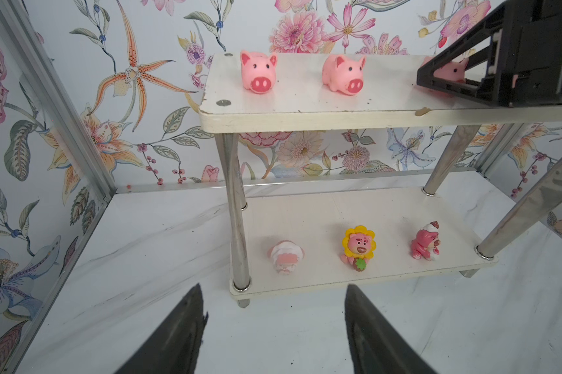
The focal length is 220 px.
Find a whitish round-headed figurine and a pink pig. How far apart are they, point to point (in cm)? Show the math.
Whitish round-headed figurine: pixel (285, 254), depth ≈ 33.8 cm
Pink pig: pixel (257, 64), depth ≈ 18.6 cm
Offset across the image ≈ 20.5 cm
Depth offset = 33.8 - 18.6 = 15.2 cm
Distance = √(offset across the image² + depth offset²) = √(20.5² + 15.2²) = 25.5 cm
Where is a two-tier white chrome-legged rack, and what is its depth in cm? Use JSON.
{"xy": [309, 218], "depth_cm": 45.9}
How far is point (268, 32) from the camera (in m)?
0.457
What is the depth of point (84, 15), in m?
0.395
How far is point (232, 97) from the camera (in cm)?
18.7
